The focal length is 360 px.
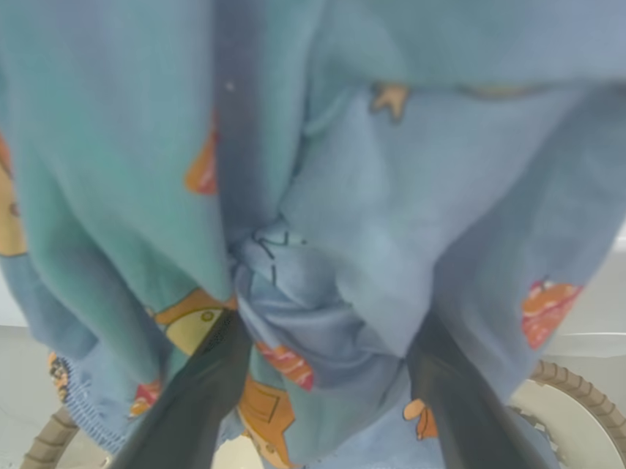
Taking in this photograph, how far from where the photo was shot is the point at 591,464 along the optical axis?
177mm

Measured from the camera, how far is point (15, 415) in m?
0.26

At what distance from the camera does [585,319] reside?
7.12 inches

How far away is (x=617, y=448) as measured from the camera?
165mm

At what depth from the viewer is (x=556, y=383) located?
0.18 m

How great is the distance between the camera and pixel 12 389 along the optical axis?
0.866 ft

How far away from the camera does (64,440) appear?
144mm

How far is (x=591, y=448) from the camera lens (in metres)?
0.18

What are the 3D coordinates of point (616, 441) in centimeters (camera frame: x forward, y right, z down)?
(16.6, 15.2, 10.4)

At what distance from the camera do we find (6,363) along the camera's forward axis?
27.1 cm

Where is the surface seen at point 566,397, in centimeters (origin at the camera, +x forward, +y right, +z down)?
(17.8, 13.2, 8.6)
